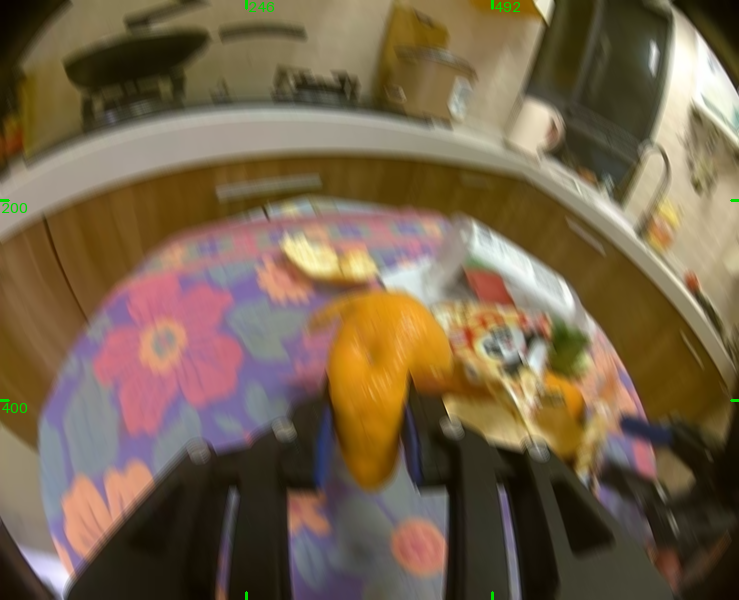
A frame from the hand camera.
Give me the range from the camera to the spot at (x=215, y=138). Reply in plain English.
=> Roughly 230mm.
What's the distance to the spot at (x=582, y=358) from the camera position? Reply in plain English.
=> I'd estimate 212mm.
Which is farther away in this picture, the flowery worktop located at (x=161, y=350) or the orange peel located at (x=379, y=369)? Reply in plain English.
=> The flowery worktop lies farther out.
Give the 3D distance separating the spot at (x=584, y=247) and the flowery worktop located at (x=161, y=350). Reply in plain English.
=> Roughly 924mm in a straight line.
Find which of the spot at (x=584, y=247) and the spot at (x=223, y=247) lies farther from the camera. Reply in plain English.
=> The spot at (x=584, y=247) is farther.
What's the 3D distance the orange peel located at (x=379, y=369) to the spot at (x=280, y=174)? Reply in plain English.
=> 321mm
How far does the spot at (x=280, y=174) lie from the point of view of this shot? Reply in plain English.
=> Somewhere near 324mm.
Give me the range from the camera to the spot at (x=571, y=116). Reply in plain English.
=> Looks like 883mm.
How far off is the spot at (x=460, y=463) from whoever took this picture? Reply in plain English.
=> Looks like 63mm.
